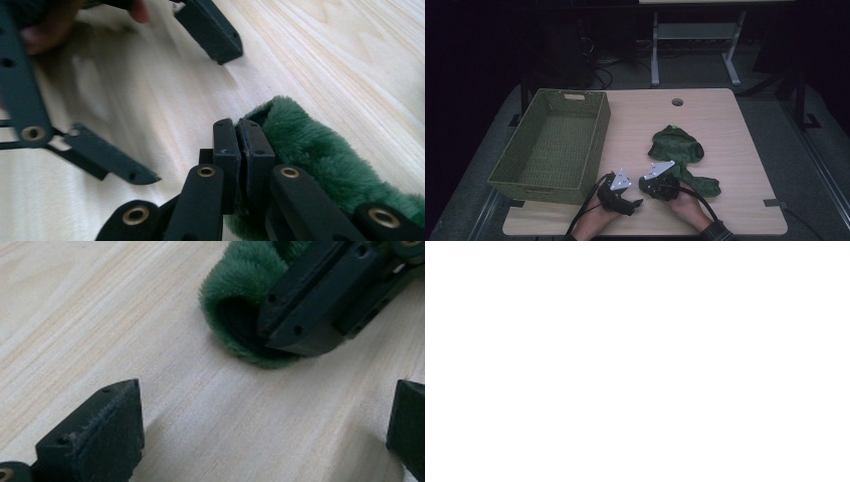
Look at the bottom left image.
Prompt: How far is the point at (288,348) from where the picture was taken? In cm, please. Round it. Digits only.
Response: 10

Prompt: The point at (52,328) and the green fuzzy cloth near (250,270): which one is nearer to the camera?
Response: green fuzzy cloth near (250,270)

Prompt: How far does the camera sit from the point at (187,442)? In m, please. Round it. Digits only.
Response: 0.10

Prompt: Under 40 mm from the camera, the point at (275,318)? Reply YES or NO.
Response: NO

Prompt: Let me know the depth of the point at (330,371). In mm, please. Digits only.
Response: 113

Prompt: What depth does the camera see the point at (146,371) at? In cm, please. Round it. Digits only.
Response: 12

